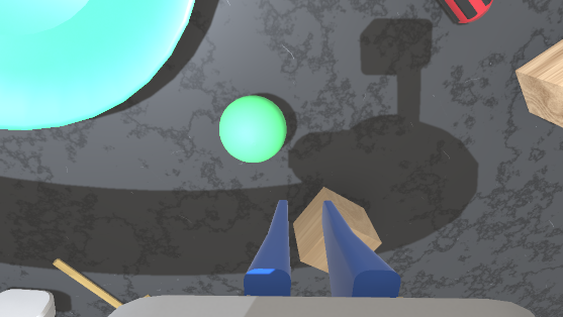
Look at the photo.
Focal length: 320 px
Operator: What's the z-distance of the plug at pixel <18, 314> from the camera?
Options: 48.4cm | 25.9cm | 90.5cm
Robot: 25.9cm
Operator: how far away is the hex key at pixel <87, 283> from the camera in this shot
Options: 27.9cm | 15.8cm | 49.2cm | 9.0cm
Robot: 27.9cm
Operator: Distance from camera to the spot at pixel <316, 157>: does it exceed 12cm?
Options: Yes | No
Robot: Yes
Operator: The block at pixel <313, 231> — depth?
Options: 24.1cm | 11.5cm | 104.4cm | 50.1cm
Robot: 24.1cm
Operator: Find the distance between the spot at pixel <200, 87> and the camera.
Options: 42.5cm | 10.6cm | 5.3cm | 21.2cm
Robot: 21.2cm
